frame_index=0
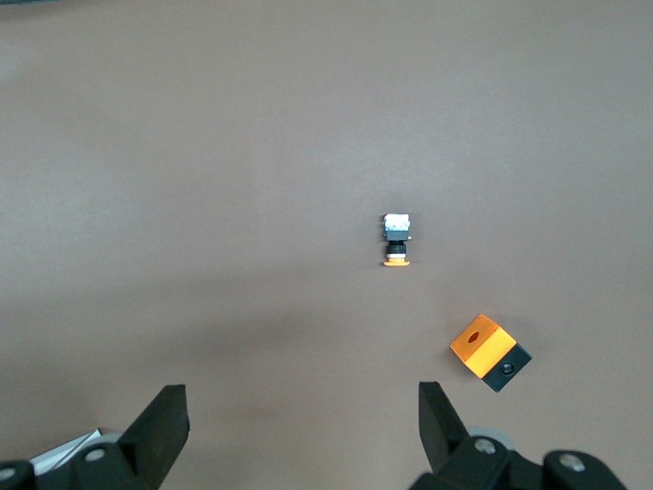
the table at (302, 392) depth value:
630 mm
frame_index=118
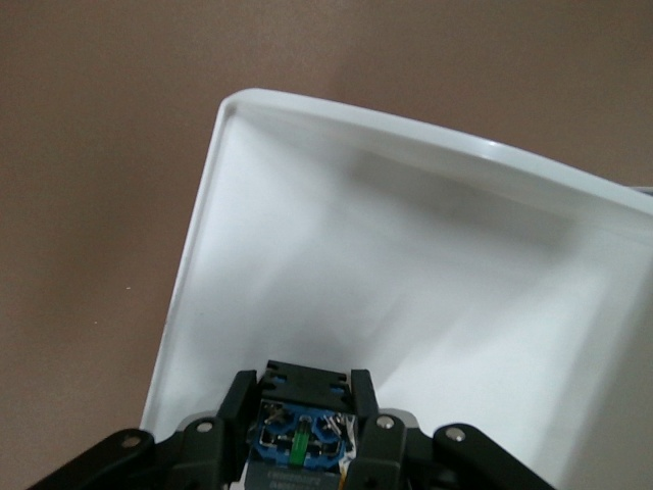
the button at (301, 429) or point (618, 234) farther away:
point (618, 234)
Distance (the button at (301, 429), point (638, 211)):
113 mm
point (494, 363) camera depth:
165 mm
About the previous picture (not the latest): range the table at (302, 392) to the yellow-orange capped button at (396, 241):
284 mm
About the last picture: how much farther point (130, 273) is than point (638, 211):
177 mm
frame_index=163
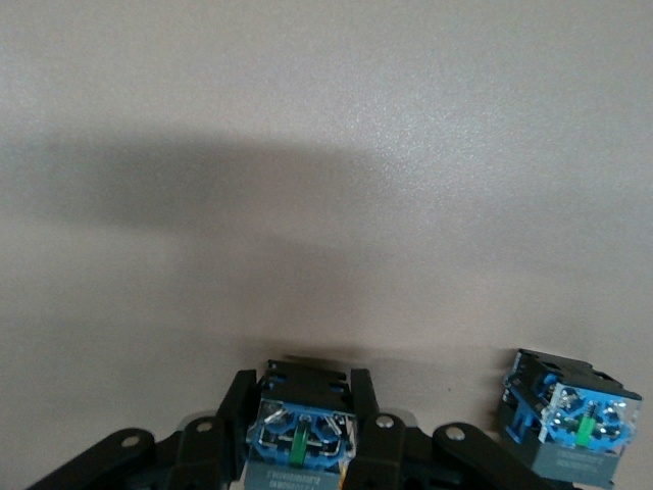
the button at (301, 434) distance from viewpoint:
131 mm
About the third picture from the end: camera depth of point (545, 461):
100 mm
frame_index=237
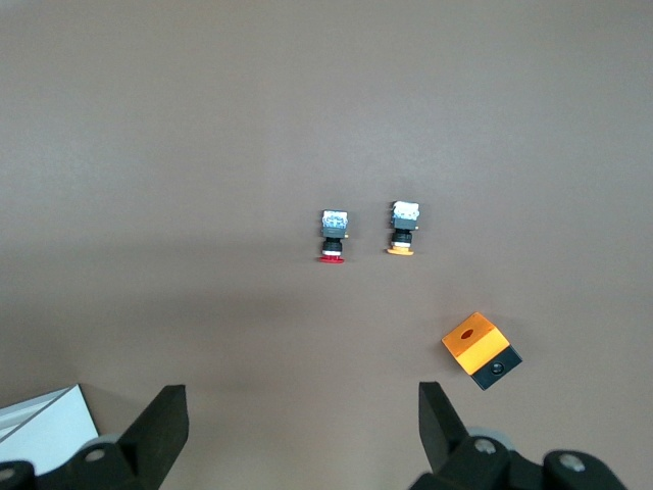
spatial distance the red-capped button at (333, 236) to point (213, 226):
183 mm
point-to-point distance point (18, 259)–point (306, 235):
449 mm
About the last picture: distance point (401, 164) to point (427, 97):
101 mm
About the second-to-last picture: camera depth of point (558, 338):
159 mm
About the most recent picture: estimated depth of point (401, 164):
578 mm
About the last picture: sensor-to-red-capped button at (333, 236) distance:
567 mm
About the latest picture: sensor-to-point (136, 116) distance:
573 mm
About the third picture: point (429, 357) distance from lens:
158 mm
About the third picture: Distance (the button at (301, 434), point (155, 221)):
91 mm
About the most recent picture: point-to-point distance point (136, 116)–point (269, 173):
211 mm
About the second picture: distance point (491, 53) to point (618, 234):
197 mm
